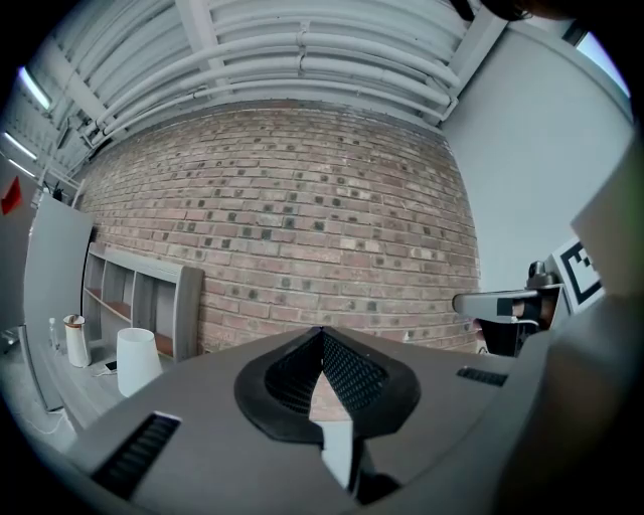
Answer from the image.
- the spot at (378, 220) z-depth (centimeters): 62.4
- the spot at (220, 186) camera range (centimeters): 60.1
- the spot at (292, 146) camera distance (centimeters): 67.3
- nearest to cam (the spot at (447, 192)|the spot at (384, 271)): spot at (384, 271)
